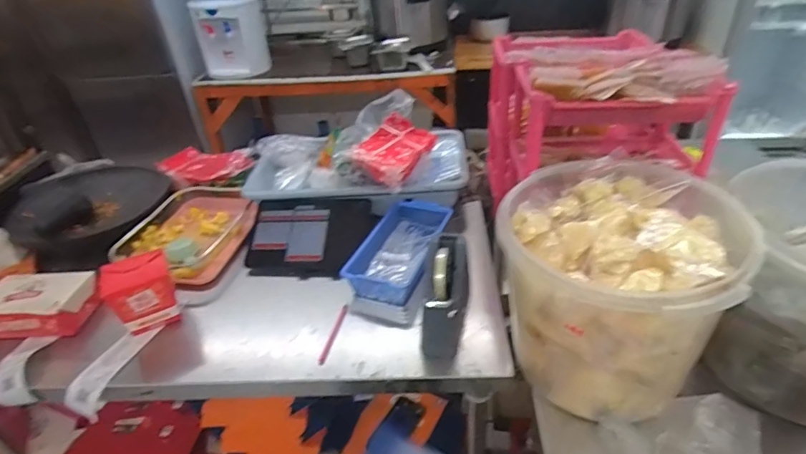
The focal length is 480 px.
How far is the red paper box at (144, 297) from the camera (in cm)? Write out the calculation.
Opposite edges: (126, 258), (150, 330)
Real size ~ 13.1 cm
Size in pixels = sqrt((150 - 126)**2 + (330 - 258)**2) = 76 px
Distance from the camera = focal length * real size / size in pixels = 480 * 13.1 / 76 = 82.7 cm
